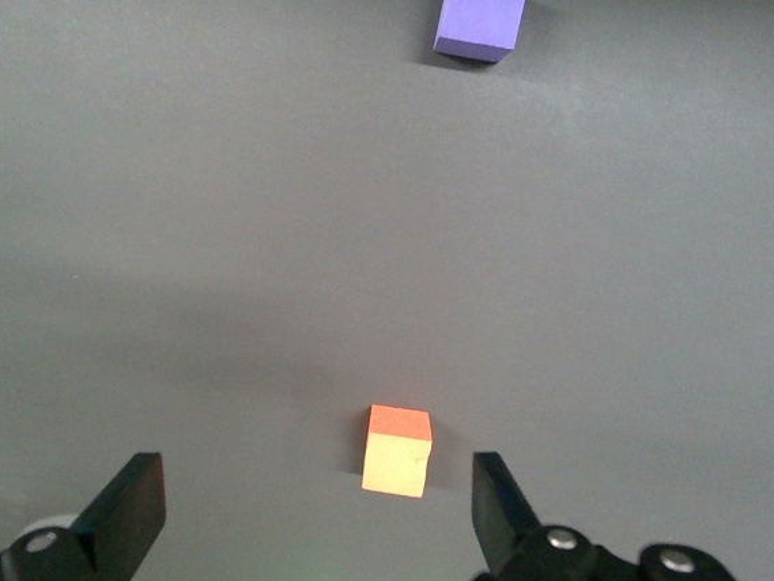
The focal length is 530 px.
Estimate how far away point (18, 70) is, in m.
0.51
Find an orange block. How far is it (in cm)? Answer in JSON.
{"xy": [400, 433], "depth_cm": 50.5}
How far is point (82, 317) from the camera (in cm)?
56.2
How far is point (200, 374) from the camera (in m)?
0.56
